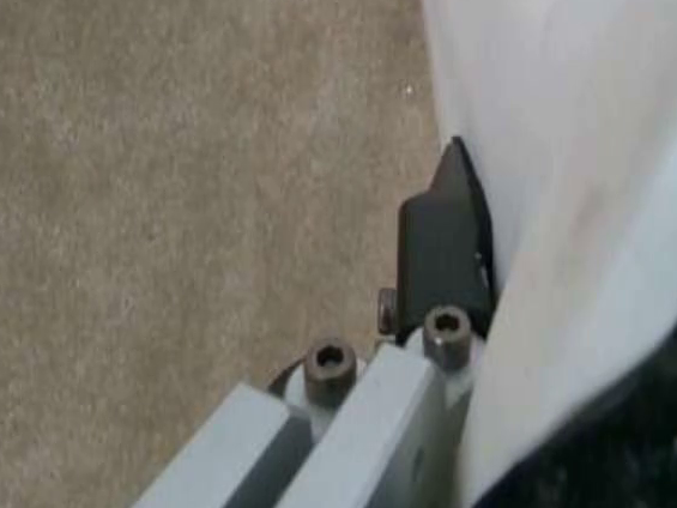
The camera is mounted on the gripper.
Question: Judging by depth only, is pixel (415, 324) nearer to the viewer than pixel (271, 146)? Write 1 for yes and 0 for no.
Answer: 1

Question: From this vantage point, how far off is pixel (338, 264)? Give it in centimeters.
Answer: 49.3

Question: What's farther from the viewpoint: pixel (18, 271) or pixel (405, 493)?
Answer: pixel (18, 271)

Question: Can you tell me which is farther away, pixel (351, 165) or pixel (106, 428)?
Answer: pixel (351, 165)

